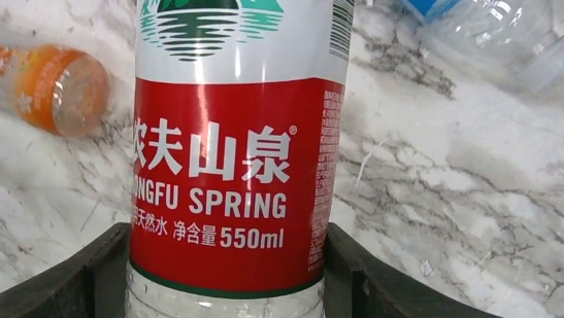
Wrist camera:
camera depth of the point at [428, 70] ... 32.0 cm
camera depth of the point at [298, 195] ... 11.0 cm
camera depth of the point at [269, 316] ... 11.1 cm
